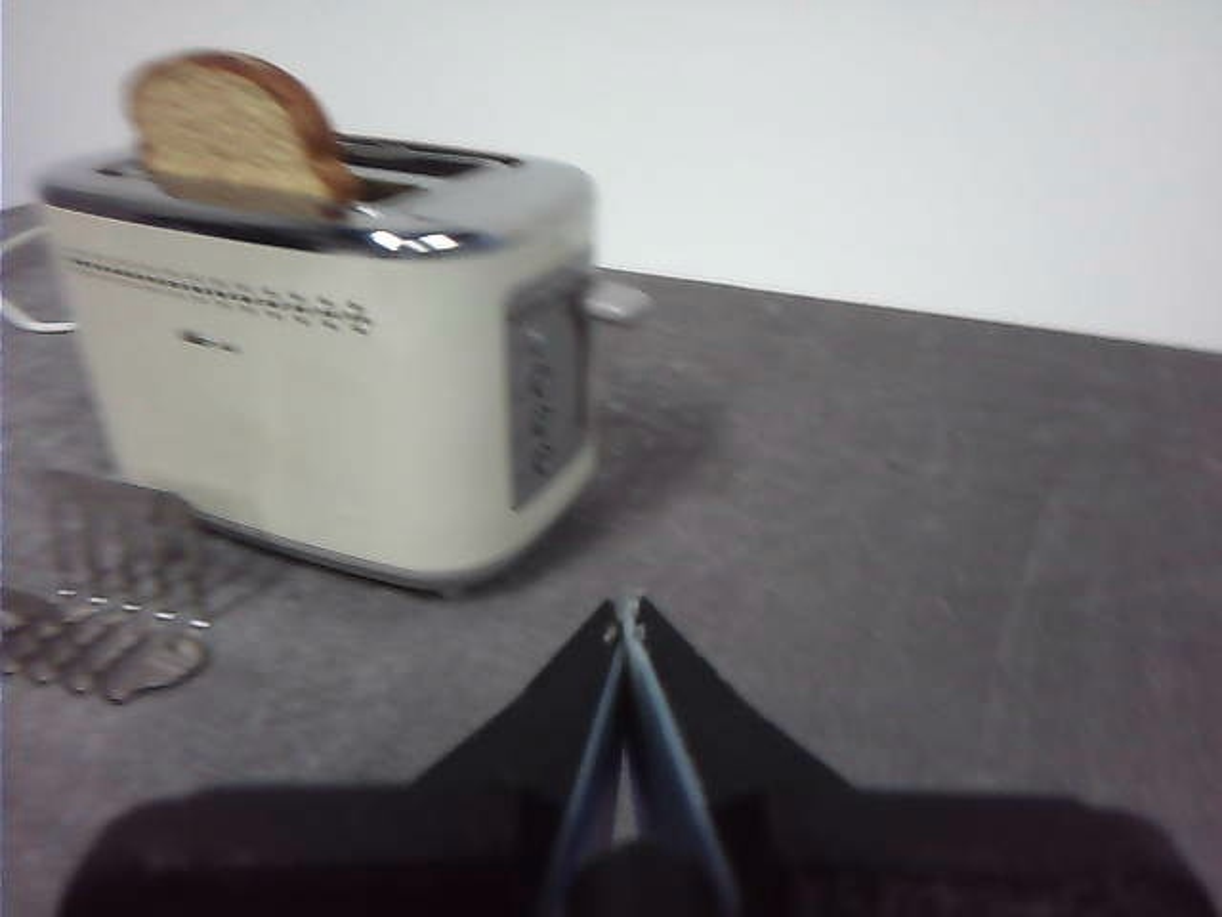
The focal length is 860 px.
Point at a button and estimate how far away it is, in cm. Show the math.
Position in the image: (615, 300)
Opposite edges: (589, 295), (646, 312)
Size in the image = sqrt((646 - 589)^2 + (312 - 295)^2) = 59 px
Real size: about 2.7 cm
Depth = focal length * real size / size in the image = 860 * 2.7 / 59 = 39.4 cm
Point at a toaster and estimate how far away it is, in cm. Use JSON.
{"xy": [325, 362], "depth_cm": 35.2}
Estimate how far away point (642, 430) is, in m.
0.569
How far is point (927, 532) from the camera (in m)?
0.472
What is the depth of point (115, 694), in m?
0.359
